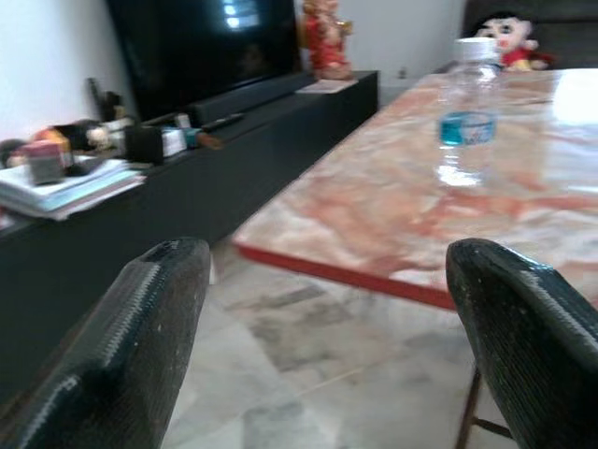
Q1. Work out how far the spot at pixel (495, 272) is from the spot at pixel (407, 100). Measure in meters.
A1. 0.765m

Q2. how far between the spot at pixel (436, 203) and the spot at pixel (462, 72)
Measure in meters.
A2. 0.126m

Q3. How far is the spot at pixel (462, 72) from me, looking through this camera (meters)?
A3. 0.355m

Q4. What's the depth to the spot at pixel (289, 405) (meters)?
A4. 1.039m

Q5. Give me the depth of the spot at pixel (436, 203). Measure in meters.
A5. 0.368m

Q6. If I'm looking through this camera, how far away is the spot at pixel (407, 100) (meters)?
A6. 0.772m

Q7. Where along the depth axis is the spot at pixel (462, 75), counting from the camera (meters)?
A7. 0.355m

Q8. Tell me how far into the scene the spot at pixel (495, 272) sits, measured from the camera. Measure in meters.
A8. 0.076m

